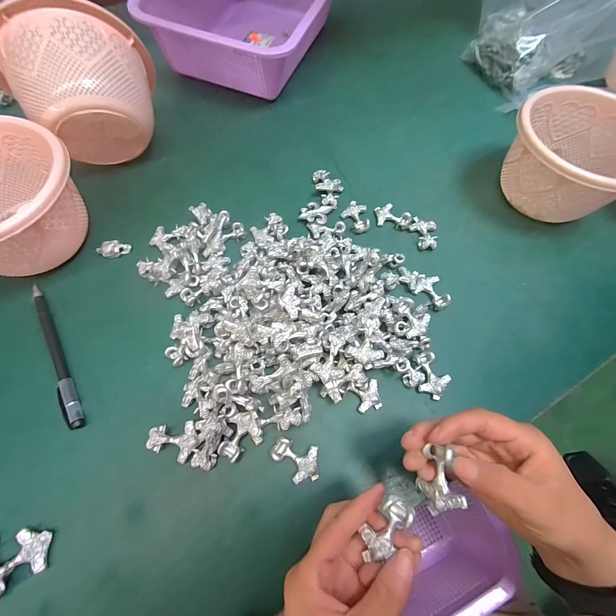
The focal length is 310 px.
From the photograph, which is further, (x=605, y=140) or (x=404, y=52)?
(x=404, y=52)

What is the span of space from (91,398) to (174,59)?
1.470 ft

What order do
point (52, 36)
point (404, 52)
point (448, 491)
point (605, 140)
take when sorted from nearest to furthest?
1. point (448, 491)
2. point (52, 36)
3. point (605, 140)
4. point (404, 52)

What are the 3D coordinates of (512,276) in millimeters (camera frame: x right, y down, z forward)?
(225, -35, 339)

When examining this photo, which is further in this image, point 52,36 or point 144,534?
point 52,36

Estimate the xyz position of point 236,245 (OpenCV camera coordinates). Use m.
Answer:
(-0.079, -0.069, 0.341)

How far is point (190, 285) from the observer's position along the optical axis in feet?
1.02

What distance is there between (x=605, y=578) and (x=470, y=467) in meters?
0.11

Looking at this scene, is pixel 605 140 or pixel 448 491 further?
pixel 605 140

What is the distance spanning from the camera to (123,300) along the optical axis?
30.9 centimetres

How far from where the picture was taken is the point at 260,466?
0.829ft

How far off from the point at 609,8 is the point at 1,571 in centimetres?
86.6

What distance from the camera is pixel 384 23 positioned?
564mm

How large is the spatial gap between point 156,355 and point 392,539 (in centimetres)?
24.1

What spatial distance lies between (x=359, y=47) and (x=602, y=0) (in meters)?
0.34

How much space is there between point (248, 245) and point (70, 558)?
0.29 meters

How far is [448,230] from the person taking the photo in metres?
0.36

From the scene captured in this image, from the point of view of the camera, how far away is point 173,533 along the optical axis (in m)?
0.23

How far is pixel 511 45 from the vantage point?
435 mm

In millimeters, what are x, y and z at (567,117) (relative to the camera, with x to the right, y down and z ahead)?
(297, -218, 352)

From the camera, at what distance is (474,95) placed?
46.6cm

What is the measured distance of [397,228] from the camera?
0.36 meters

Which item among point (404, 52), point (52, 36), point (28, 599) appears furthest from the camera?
point (404, 52)
